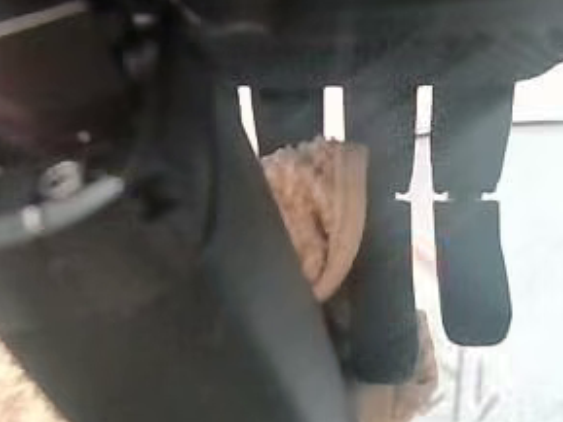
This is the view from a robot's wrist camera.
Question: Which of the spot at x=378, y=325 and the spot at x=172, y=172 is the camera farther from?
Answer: the spot at x=378, y=325

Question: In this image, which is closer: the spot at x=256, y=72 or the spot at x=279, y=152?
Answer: the spot at x=256, y=72

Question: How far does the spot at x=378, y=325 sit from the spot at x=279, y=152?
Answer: 34 mm

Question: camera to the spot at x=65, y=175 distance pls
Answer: 60 mm

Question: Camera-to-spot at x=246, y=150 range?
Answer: 70 mm

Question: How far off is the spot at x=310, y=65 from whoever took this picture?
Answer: 69 mm

